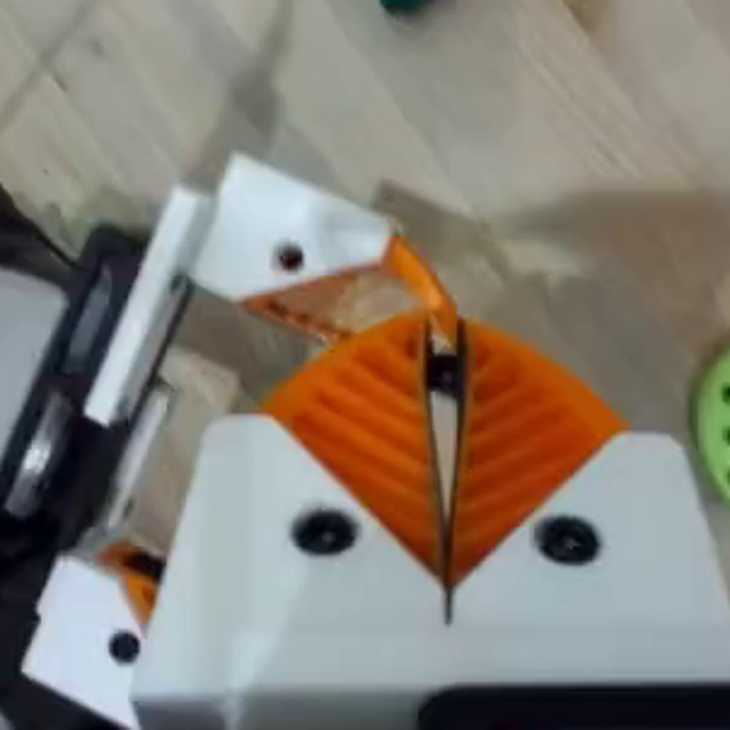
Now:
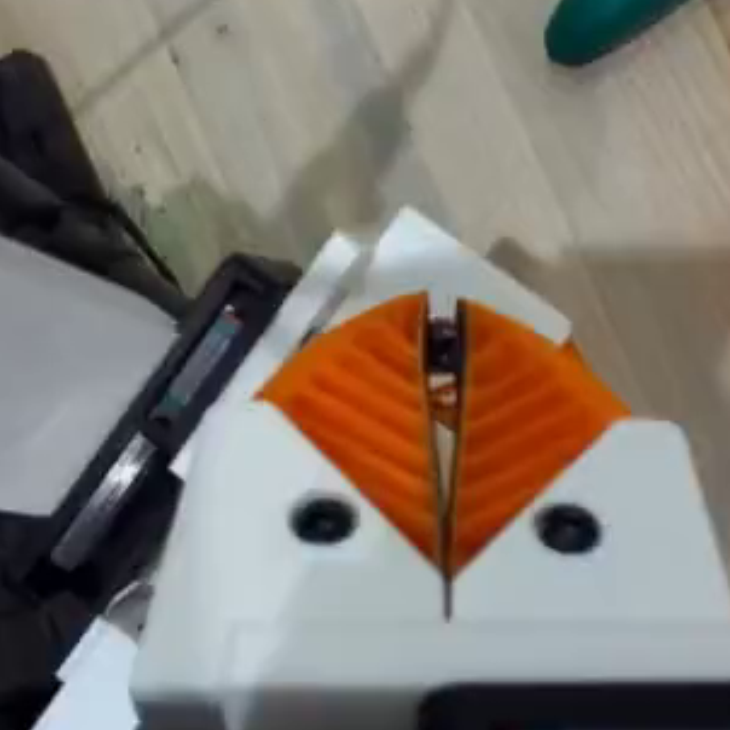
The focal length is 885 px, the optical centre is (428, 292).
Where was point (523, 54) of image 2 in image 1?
[363, 12]
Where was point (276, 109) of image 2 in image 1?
[158, 108]
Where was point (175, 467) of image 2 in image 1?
[77, 411]
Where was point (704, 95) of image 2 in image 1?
[529, 17]
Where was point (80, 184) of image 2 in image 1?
out of view
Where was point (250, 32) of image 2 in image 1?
[119, 43]
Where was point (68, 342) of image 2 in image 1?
out of view
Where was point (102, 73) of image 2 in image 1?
out of view
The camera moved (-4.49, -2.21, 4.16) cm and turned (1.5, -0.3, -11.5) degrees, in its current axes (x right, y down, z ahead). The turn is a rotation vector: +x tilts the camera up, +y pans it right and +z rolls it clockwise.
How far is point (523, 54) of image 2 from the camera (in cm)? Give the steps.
In image 1: (363, 12)
Lens distortion: small
Without the rotation = (363, 12) rotated by (-1.5, 0.3, 11.5) degrees = (422, 30)
Disparity in x = 422 − 523 = -101 px
Pixels from centre = 422 − 428 = -6 px
Depth = (focal length × move right − pixels from centre × move ahead) / disparity = (885 × (-4.49) − (-6) × 4.16) / (-101) = (-3973.65 − (-24.96)) / (-101) = -3948.69 / (-101) = 39.1 cm
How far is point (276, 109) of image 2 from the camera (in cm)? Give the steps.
In image 1: (158, 108)
Lens distortion: small
Without the rotation = (158, 108) rotated by (-1.5, 0.3, 11.5) degrees = (204, 83)
Disparity in x = 204 − 276 = -72 px
Pixels from centre = 204 − 428 = -224 px
Depth = (focal length × move right − pixels from centre × move ahead) / disparity = (885 × (-4.49) − (-224) × 4.16) / (-72) = (-3973.65 − (-931.84)) / (-72) = -3041.81 / (-72) = 42.2 cm
